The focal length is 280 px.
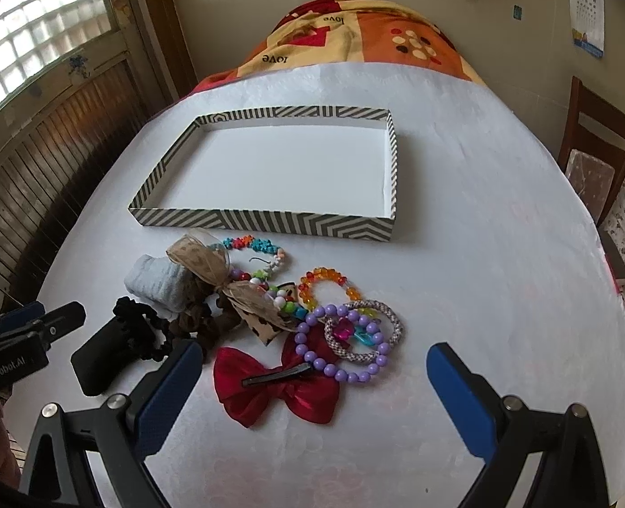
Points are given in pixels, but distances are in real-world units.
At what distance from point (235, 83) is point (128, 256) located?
0.40 metres

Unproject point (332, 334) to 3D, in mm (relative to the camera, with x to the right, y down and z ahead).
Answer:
(16, 64, 212)

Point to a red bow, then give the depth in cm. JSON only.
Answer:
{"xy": [275, 391], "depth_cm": 18.7}

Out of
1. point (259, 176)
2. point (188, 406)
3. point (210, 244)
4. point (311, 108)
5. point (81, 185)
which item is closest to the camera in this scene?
point (188, 406)

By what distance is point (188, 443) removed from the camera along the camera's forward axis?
0.17m

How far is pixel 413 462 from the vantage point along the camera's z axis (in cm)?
15.4

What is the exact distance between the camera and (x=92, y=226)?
35.2 centimetres

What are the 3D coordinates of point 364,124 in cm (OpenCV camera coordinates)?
(8.2, -20.4, 39.2)

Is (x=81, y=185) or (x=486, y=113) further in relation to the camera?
(x=81, y=185)

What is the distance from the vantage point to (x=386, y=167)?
33.7cm

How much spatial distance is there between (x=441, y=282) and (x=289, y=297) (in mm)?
144

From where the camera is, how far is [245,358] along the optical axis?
0.21 m

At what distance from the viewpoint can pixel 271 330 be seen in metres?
0.20

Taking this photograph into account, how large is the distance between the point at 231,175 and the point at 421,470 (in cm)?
39.9

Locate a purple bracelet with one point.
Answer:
(340,344)

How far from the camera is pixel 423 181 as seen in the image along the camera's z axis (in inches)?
12.75

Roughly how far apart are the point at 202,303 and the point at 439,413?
0.22 meters

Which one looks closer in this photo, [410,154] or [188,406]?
[188,406]

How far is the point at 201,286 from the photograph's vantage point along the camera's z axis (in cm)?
21.3
